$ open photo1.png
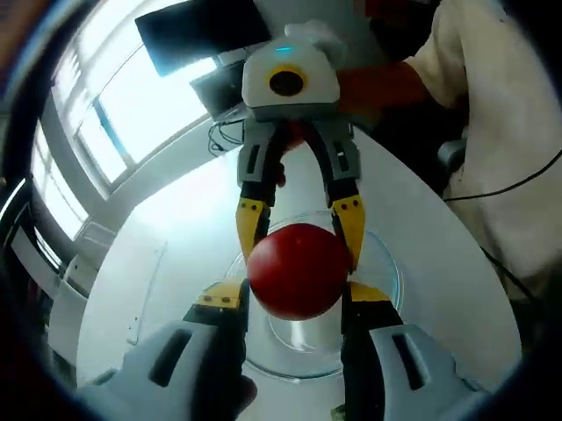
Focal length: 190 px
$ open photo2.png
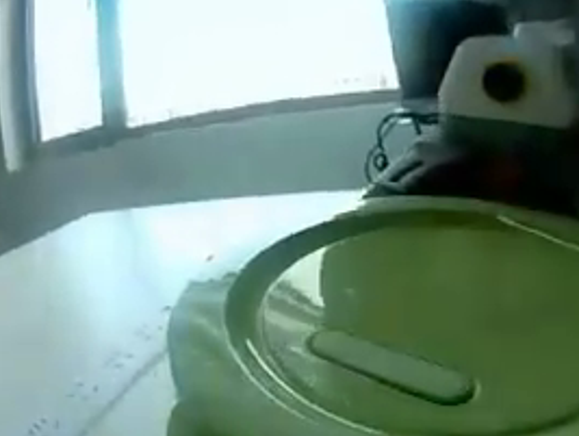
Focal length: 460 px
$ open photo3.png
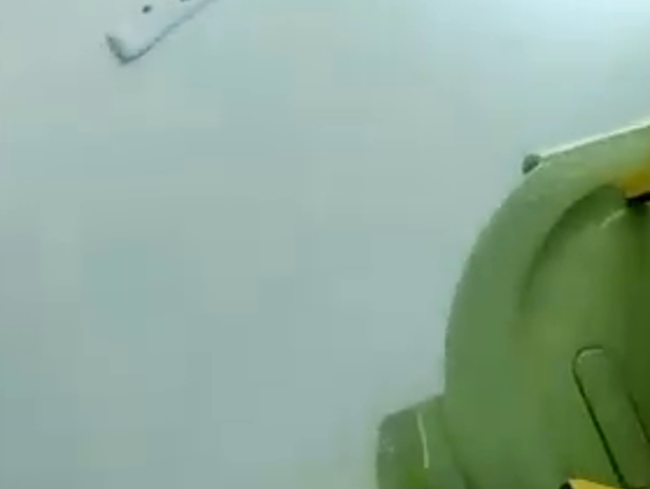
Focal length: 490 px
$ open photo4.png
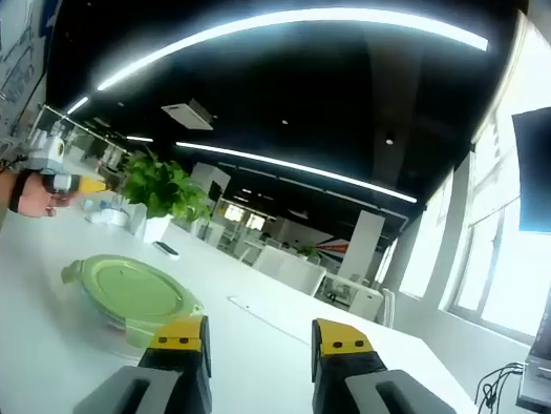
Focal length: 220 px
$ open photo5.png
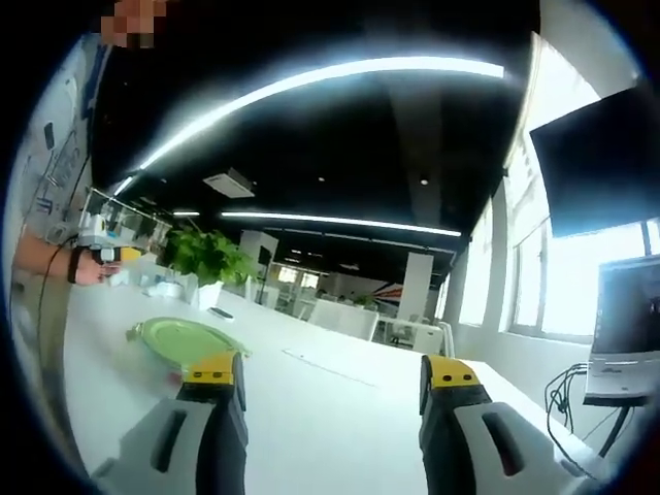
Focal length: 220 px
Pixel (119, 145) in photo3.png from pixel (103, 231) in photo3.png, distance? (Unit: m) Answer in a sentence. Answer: They're about 0.056m apart.
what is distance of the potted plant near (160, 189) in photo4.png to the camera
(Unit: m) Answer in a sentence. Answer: It's roughly 0.690m from the lens.
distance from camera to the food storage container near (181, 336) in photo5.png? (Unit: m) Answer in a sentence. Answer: The depth is 0.252m.
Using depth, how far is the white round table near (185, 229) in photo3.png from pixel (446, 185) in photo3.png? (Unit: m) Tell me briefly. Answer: Roughly 0.132m in a straight line.
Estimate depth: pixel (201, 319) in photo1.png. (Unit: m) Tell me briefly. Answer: Depth: 0.060m.
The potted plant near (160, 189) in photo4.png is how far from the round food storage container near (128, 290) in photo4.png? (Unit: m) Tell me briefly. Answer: Straight line: 0.542m.
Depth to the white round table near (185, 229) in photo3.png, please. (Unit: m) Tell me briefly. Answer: Somewhere near 0.249m.
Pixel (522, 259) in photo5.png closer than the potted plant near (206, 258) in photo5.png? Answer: No.
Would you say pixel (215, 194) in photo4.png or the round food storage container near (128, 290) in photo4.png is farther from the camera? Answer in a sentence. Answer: Pixel (215, 194) in photo4.png is farther.
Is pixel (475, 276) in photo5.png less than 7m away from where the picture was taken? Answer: Yes.
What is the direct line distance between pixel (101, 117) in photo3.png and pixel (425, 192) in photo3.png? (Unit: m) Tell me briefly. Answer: Around 0.223m.
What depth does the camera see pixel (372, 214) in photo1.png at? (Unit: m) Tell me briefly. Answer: 0.246m.
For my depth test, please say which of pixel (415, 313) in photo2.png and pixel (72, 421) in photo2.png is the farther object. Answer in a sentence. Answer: Pixel (72, 421) in photo2.png is further away.
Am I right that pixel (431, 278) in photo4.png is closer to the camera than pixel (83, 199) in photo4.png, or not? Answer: No.
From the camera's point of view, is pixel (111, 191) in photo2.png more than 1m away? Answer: Yes.
